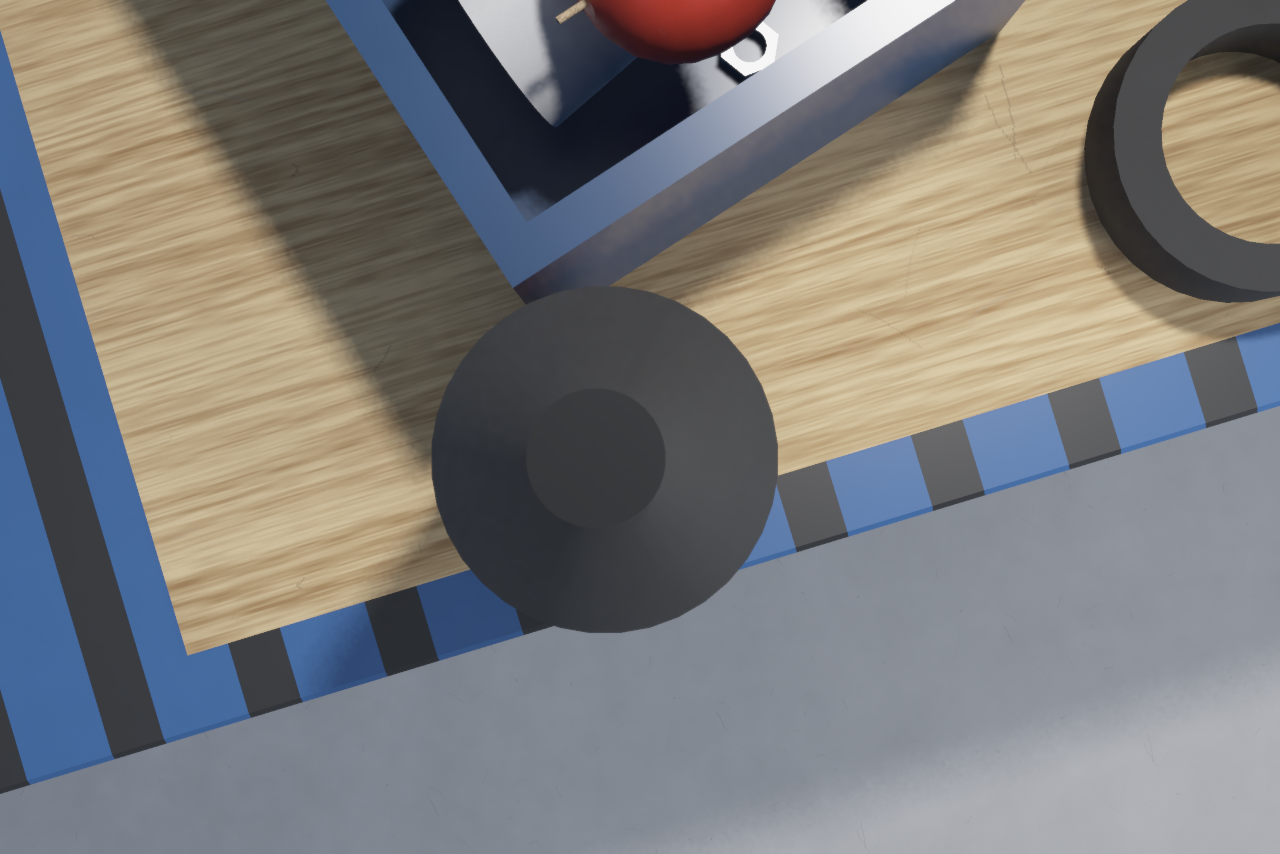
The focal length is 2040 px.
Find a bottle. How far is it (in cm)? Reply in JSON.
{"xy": [604, 459], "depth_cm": 43.8}
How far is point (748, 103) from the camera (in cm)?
58.1
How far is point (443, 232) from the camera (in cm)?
75.1
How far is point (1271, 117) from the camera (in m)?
0.750
